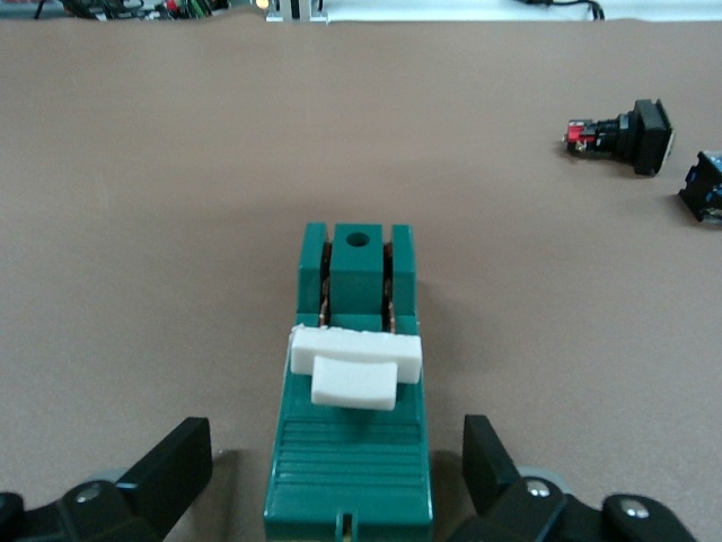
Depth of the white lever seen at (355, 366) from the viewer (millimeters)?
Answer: 121 millimeters
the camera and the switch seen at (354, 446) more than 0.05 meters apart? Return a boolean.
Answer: true
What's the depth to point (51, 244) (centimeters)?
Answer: 23.1 centimeters
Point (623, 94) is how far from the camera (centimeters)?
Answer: 40.3 centimeters
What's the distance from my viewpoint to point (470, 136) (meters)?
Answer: 0.333 meters
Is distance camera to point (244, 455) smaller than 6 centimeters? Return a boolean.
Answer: false
